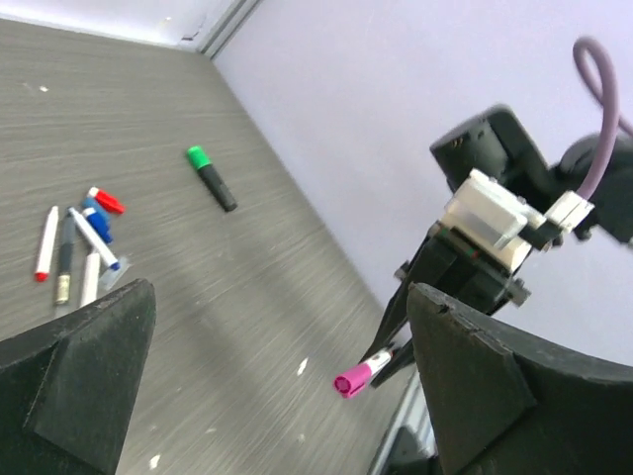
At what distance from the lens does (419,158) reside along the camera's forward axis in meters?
0.74

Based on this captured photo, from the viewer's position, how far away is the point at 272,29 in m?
0.79

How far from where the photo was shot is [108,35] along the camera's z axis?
63.7cm

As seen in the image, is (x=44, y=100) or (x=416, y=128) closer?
(x=44, y=100)

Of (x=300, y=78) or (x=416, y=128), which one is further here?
(x=300, y=78)

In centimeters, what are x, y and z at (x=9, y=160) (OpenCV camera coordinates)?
(-29.9, -7.5, 39.3)

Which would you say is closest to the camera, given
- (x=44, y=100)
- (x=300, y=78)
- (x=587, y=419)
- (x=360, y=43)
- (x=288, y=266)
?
(x=587, y=419)

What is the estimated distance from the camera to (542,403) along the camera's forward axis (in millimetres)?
73

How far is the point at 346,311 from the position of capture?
70.1 cm

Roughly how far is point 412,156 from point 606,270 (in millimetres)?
340

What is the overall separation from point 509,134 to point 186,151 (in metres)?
0.43

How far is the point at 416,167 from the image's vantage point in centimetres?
74.4

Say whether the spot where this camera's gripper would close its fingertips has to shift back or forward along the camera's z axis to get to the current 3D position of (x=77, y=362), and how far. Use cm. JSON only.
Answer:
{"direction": "back", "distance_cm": 5.8}

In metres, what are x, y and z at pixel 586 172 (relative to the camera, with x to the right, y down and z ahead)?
(0.191, -0.046, 0.315)

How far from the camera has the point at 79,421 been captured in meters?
0.09

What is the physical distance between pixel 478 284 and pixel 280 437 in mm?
293

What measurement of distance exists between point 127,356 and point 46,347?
0.04 metres

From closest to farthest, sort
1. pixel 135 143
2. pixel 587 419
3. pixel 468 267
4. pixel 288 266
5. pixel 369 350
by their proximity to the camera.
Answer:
pixel 587 419, pixel 468 267, pixel 369 350, pixel 135 143, pixel 288 266

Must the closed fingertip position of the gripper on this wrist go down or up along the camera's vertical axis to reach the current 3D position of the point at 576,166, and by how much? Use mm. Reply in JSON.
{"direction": "up", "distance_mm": 72}

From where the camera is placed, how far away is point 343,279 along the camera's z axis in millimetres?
749

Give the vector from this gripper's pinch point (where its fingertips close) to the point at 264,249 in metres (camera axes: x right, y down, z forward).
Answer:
(-0.064, -0.001, 0.473)

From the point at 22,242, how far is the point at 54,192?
0.235 ft

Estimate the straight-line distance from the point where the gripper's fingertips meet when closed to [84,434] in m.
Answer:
0.07

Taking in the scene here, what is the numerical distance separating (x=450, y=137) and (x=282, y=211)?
406mm

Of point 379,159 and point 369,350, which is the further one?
point 379,159

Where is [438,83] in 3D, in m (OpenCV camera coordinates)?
(0.195, -0.247, 0.701)

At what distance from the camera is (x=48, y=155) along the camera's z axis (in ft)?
1.41
